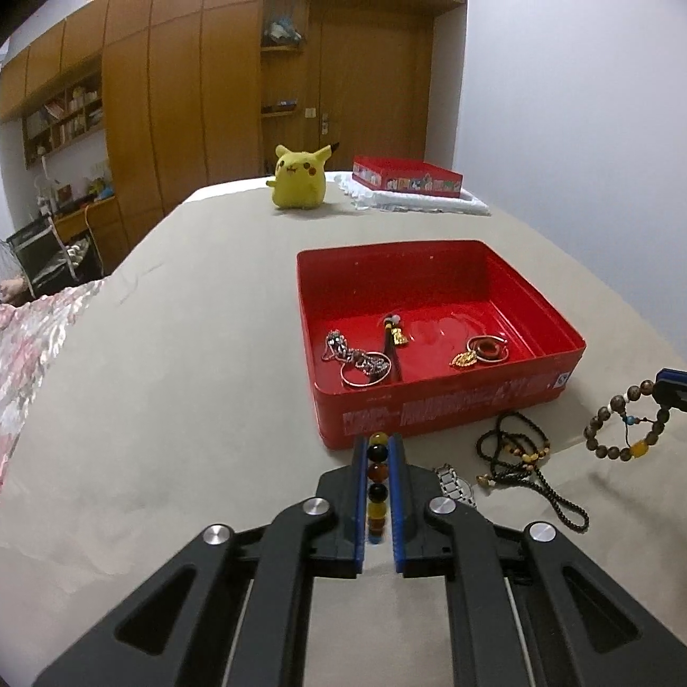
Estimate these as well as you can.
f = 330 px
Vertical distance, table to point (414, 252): 0.053 m
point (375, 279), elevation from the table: 0.020 m
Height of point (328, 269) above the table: 0.040 m
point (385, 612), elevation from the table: 0.000 m
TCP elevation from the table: 0.111 m
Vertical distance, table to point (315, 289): 0.018 m
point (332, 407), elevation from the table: 0.052 m
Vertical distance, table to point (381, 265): 0.037 m
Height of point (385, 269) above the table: 0.033 m
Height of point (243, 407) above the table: 0.000 m
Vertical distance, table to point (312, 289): 0.020 m
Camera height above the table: 0.226 m
